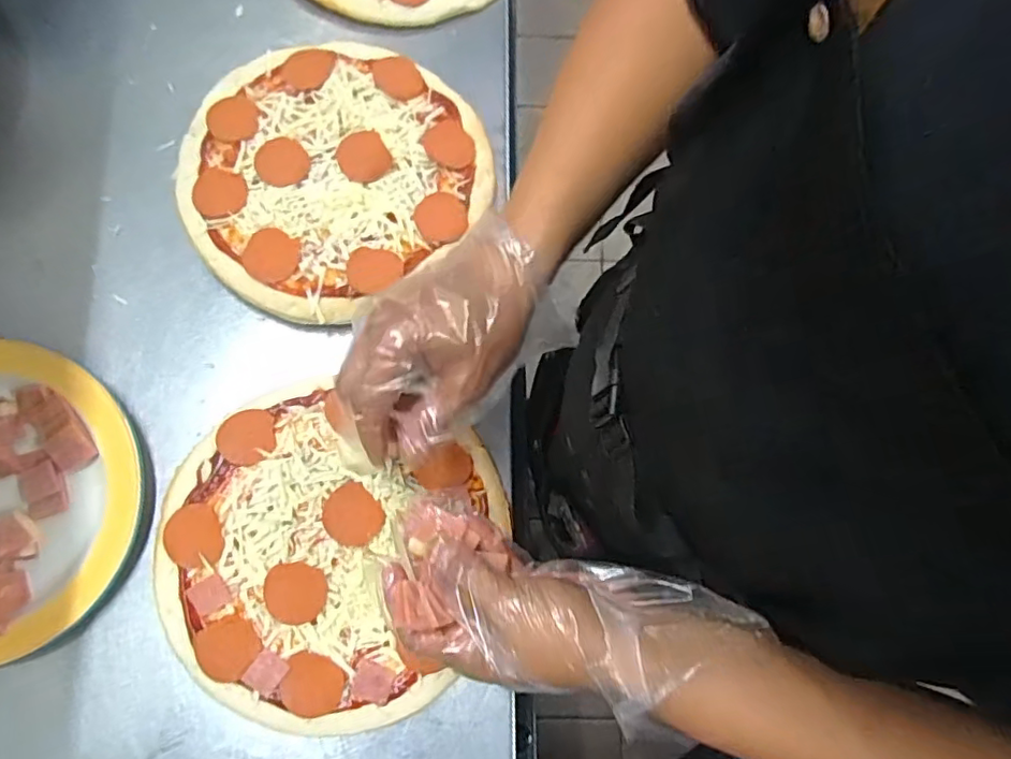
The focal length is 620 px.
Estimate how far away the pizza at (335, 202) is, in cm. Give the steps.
Opposite edges: (202, 260), (440, 77)
Physical span ≈ 25.1 cm
Span in pixels = √((440 − 202)² + (260 − 77)²) = 300 px
Distance = focal length × physical span / span in pixels = 620 × 25.1 / 300 = 51.9 cm
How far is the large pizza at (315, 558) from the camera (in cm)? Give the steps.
Opposite edges: (315, 381), (315, 737)
Physical span ≈ 26.5 cm
Span in pixels = 737 − 381 = 356 px
Distance = focal length × physical span / span in pixels = 620 × 26.5 / 356 = 46.2 cm
